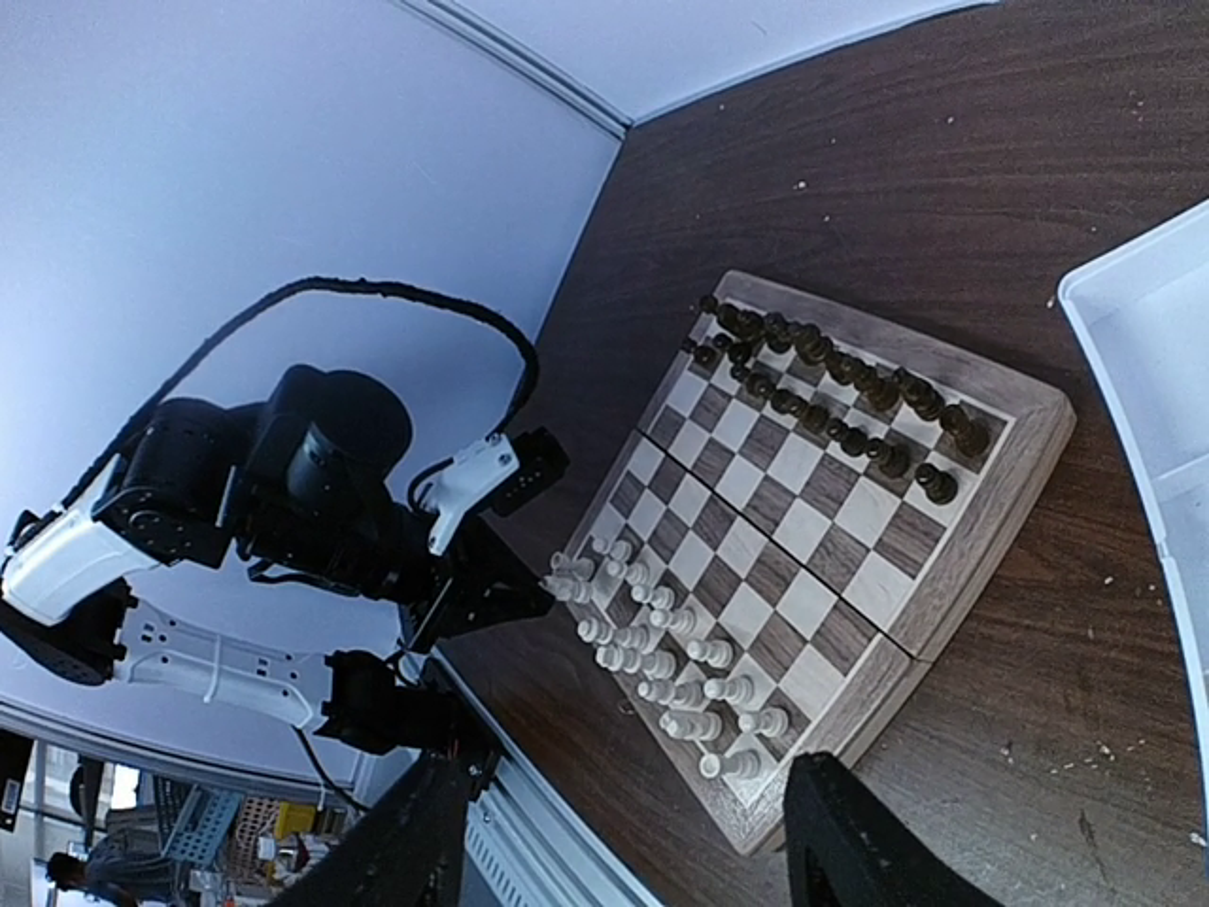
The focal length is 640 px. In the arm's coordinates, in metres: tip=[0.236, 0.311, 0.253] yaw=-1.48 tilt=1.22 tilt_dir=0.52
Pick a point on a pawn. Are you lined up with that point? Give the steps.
Pawn: at (937, 482)
Going straight down, the gripper lands at: (1034, 765)
Error right in the picture ≈ -0.001 m
Error up in the picture ≈ 0.133 m
Picture right, in the arm's axes = (cos(yaw), sin(yaw)) = (cos(-1.48), sin(-1.48)) = (0.091, -0.996)
Picture up, in the arm's axes = (-sin(yaw), cos(yaw)) = (0.996, 0.091)
Move = error right * picture right + error up * picture up = -0.001 * (0.091, -0.996) + 0.133 * (0.996, 0.091) = (0.132, 0.013) m
New position = tip + move = (0.236, 0.311) + (0.132, 0.013) = (0.368, 0.324) m
Distance to move = sqrt(0.132^2 + 0.013^2) = 0.133 m
Lined up (within 0.02 m)? 0.133 >= 0.02, so no
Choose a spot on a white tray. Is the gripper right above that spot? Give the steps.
White tray: at (1136, 303)
Going straight down, the gripper lands at: (1034, 765)
Error right in the picture ≈ 0.128 m
Error up in the picture ≈ 0.187 m
Picture right, in the arm's axes = (cos(yaw), sin(yaw)) = (cos(-1.48), sin(-1.48)) = (0.091, -0.996)
Picture up, in the arm's axes = (-sin(yaw), cos(yaw)) = (0.996, 0.091)
Move = error right * picture right + error up * picture up = 0.128 * (0.091, -0.996) + 0.187 * (0.996, 0.091) = (0.198, -0.110) m
New position = tip + move = (0.236, 0.311) + (0.198, -0.110) = (0.434, 0.201) m
Distance to move = sqrt(0.198^2 + (-0.110)^2) = 0.227 m
Lined up (within 0.02 m)? 0.227 >= 0.02, so no
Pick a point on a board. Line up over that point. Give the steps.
Board: at (837, 581)
Going straight down, the gripper lands at: (1034, 765)
Error right in the picture ≈ -0.073 m
Error up in the picture ≈ 0.115 m
Picture right, in the arm's axes = (cos(yaw), sin(yaw)) = (cos(-1.48), sin(-1.48)) = (0.091, -0.996)
Picture up, in the arm's axes = (-sin(yaw), cos(yaw)) = (0.996, 0.091)
Move = error right * picture right + error up * picture up = -0.073 * (0.091, -0.996) + 0.115 * (0.996, 0.091) = (0.108, 0.083) m
New position = tip + move = (0.236, 0.311) + (0.108, 0.083) = (0.344, 0.394) m
Distance to move = sqrt(0.108^2 + 0.083^2) = 0.136 m
Lined up to begin with (within 0.02 m)? 0.136 >= 0.02, so no
